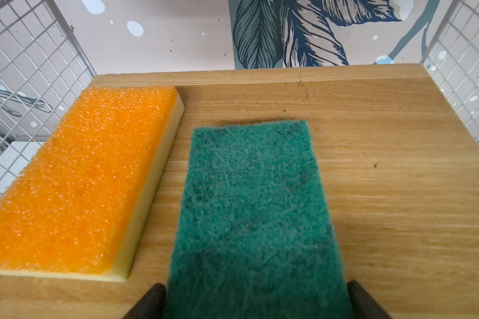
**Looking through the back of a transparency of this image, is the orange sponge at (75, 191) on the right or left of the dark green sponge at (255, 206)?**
right

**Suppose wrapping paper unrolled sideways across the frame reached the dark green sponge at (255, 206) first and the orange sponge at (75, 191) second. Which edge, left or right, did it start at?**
right

